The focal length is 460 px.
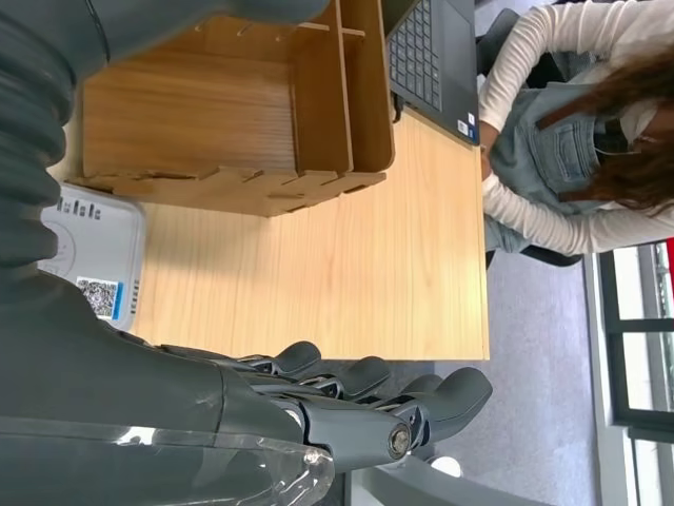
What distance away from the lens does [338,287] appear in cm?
44.5

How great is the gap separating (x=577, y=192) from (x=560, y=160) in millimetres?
67

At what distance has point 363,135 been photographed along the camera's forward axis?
1.067ft

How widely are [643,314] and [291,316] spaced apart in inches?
139.69

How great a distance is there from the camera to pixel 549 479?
2.366 meters

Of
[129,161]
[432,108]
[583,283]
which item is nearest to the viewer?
[129,161]

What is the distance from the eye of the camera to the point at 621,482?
9.109 ft

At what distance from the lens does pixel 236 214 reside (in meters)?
0.378

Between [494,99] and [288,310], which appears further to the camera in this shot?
[494,99]

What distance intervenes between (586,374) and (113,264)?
10.718 feet

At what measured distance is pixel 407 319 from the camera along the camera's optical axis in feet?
1.671

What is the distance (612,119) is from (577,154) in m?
0.077

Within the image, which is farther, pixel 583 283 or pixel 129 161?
pixel 583 283

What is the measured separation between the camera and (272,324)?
387 mm

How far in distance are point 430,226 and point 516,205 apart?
38.8 cm

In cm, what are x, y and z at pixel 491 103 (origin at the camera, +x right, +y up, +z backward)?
(29.8, 28.7, -85.9)

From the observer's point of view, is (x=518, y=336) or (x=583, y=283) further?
(x=583, y=283)

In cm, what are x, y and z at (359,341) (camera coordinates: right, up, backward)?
(2.3, -8.8, -45.4)

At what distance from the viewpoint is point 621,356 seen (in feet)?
9.954

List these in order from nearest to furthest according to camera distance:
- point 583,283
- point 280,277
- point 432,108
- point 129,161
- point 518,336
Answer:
point 129,161 → point 280,277 → point 432,108 → point 518,336 → point 583,283

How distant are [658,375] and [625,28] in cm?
317.3

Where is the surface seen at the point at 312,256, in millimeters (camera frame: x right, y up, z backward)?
(-22, -4, -428)

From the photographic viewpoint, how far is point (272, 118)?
0.338m
